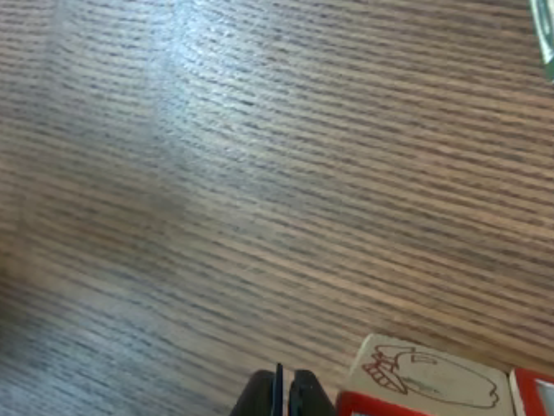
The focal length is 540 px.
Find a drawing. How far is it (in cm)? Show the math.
Position in the image: (408, 372)
Opposite edges: (368, 362), (495, 388)
Size in pixels = sqrt((495 - 368)^2 + (388 - 362)^2) = 130 px
True size ≈ 2.4 cm
Depth = focal length * true size / size in pixels = 540 * 2.4 / 130 = 10.0 cm
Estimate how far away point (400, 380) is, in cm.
9.6
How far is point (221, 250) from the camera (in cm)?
12.8
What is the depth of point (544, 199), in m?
0.104
